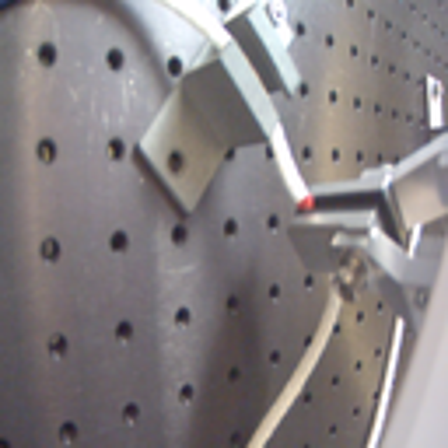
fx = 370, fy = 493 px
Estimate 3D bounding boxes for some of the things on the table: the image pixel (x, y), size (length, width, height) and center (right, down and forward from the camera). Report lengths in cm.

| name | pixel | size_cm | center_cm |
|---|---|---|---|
| gray metal bracket | [222, 106] | [4.3, 2.9, 2.8] | [-0.4, -2.7, 12.9] |

